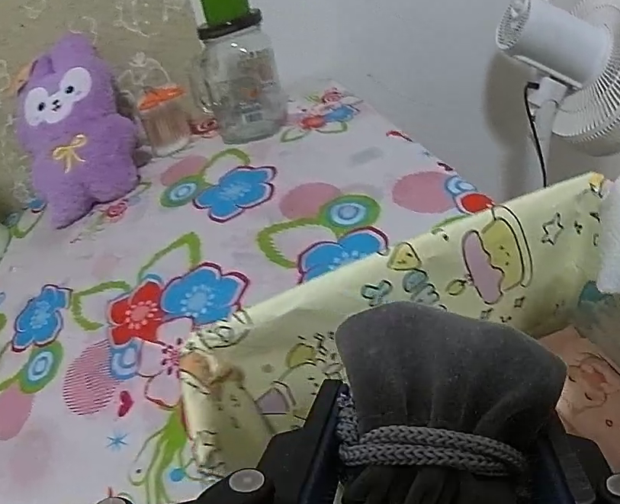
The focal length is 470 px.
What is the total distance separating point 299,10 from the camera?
1.920 ft

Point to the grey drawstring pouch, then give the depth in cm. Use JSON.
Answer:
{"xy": [450, 388], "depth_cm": 8.9}

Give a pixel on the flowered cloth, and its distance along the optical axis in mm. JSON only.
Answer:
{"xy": [65, 319], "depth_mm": 359}

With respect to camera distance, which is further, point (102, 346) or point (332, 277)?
point (102, 346)

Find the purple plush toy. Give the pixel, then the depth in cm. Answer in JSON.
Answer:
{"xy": [76, 129], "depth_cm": 46.3}

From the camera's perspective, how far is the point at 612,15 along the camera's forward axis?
51.6cm

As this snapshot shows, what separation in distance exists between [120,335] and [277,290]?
0.409 feet

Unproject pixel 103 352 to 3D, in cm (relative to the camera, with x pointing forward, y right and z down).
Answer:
(31.7, -15.5, 6.9)

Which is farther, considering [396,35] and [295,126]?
[396,35]

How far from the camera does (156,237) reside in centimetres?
41.4

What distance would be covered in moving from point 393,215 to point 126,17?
1.454 ft

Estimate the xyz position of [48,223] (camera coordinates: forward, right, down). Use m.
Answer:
(0.514, -0.327, -0.038)

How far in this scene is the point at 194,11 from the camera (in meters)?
0.544

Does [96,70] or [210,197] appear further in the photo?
[96,70]

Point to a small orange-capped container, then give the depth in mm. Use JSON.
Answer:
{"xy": [164, 117], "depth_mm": 528}

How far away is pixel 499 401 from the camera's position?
8.6cm

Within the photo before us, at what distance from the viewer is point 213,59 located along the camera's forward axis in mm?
468

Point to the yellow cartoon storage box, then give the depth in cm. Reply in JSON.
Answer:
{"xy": [301, 304], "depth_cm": 16.6}

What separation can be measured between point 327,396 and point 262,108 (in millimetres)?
436

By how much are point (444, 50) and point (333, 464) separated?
71.8 centimetres

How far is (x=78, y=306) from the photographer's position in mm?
367

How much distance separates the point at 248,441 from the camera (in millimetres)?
159
